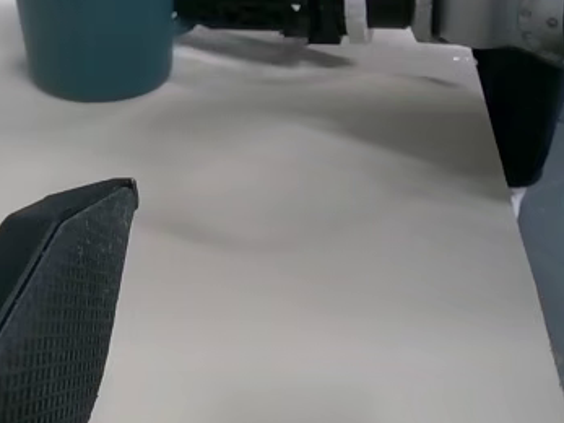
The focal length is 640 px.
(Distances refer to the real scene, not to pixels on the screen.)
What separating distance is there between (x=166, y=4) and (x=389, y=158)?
0.456ft

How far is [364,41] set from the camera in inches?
14.35

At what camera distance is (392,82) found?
14.90 inches

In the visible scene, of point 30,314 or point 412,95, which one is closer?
point 30,314

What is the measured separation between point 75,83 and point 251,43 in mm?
126

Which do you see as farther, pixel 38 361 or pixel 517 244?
pixel 517 244

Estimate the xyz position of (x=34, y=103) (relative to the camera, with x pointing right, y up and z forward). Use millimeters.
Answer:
(-126, 56, 326)

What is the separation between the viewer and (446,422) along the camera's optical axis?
0.20 m

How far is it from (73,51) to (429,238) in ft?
0.63

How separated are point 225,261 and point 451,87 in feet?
0.68

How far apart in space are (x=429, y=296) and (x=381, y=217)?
0.153 feet

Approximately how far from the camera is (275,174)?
295 mm

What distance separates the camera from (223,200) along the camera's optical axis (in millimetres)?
276

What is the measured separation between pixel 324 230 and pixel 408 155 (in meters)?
0.07

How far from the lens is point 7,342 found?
6.4cm

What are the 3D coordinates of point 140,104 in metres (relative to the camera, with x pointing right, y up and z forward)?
(-0.074, 0.056, 0.334)

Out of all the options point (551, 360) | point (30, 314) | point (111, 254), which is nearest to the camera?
point (30, 314)

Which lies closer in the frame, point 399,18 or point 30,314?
point 30,314

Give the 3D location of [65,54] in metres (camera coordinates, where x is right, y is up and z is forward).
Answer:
(-0.107, 0.078, 0.313)

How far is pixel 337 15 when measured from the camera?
0.35m

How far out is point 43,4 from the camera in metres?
0.30

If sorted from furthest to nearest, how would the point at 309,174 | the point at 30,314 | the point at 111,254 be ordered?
the point at 309,174
the point at 111,254
the point at 30,314

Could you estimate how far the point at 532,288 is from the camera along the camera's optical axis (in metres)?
0.25
